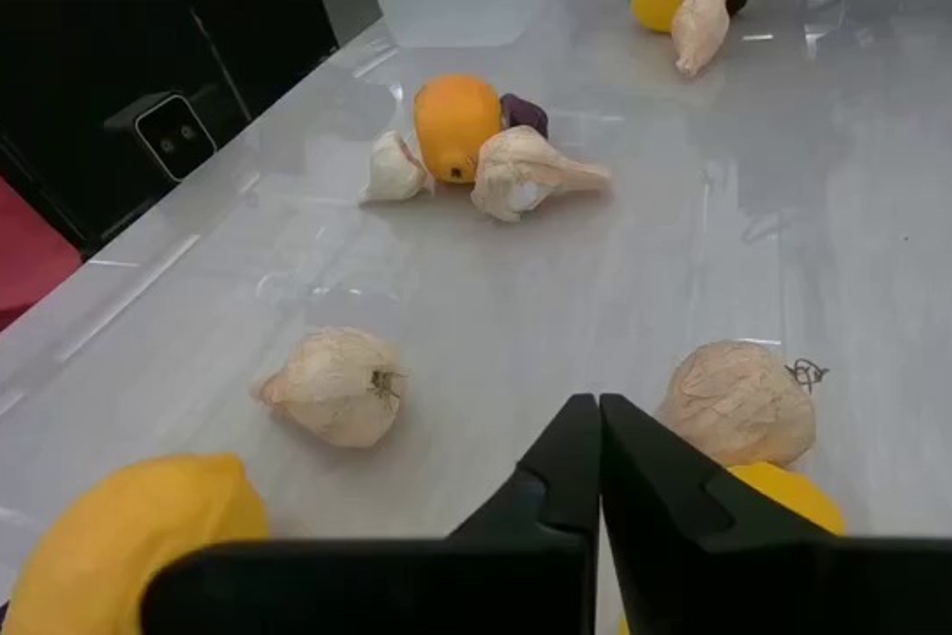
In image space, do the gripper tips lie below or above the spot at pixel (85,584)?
Above.
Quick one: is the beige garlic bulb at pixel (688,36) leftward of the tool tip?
No.
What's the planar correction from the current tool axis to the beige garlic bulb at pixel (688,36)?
Right 8.5 cm, up 9.9 cm.
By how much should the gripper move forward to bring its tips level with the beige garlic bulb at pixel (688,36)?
About 31.9 cm.
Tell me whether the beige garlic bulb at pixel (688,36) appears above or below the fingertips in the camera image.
Above.
